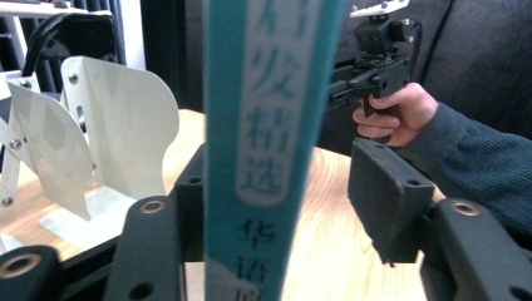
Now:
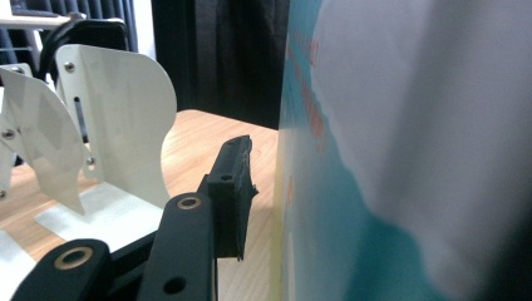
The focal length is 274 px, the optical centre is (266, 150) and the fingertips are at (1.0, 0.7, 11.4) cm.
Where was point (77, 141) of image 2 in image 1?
[80, 148]
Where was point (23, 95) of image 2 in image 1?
[29, 107]
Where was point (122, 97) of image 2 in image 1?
[122, 105]
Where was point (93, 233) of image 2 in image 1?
[96, 236]
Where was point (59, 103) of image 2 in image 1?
[64, 114]
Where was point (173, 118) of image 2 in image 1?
[176, 132]
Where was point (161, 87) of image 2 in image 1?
[162, 99]
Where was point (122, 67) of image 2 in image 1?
[123, 78]
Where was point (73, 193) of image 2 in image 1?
[76, 198]
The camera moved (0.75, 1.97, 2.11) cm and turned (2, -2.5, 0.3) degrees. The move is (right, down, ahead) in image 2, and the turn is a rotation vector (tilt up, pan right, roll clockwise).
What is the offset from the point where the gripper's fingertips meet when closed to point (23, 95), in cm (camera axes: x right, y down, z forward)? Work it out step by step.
In image 1: (29, 107)
Lens distortion: small
With the camera's turn undone = (29, 107) rotated by (-2, 2.5, -0.3) degrees = (50, 119)
Parallax in x = 50 - 23 = 27 px
Pixels from centre = 50 - 266 = -216 px
Depth = (focal length * move right - pixels from centre * move ahead) / parallax = (274 * 0.75 - (-216) * 2.11) / 27 = (205.5 - (-455.76)) / 27 = 661.26 / 27 = 24.5 cm
Right of the camera: about -22.0 cm
Down from the camera: about -5.0 cm
Offset = (right, down, depth) - fingertips = (-22.0, -5.0, 24.5) - (1.0, 0.7, 11.4) = (-23.0, -5.7, 13.1) cm
Would closing now pinch that exact spot? no
